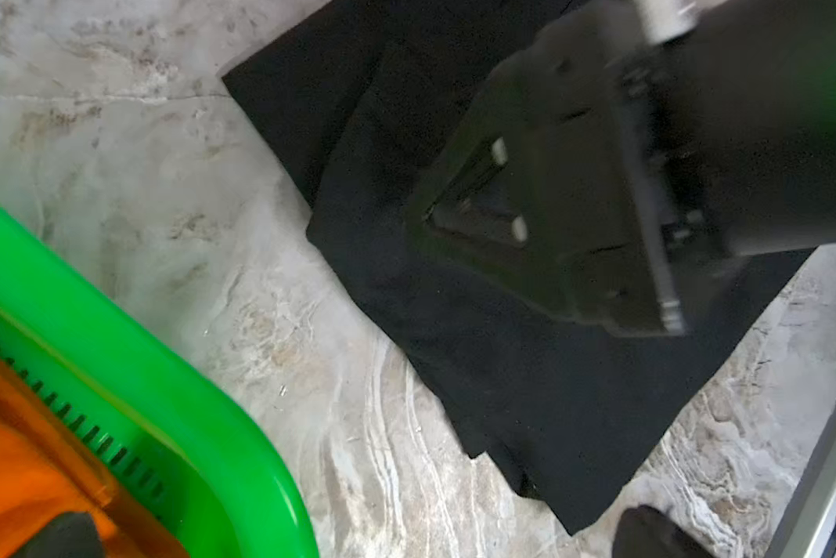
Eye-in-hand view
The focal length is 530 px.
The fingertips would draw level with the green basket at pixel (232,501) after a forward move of 4 centimetres.
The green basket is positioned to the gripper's left.
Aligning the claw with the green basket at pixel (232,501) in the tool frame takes 4 centimetres left and 5 centimetres down.
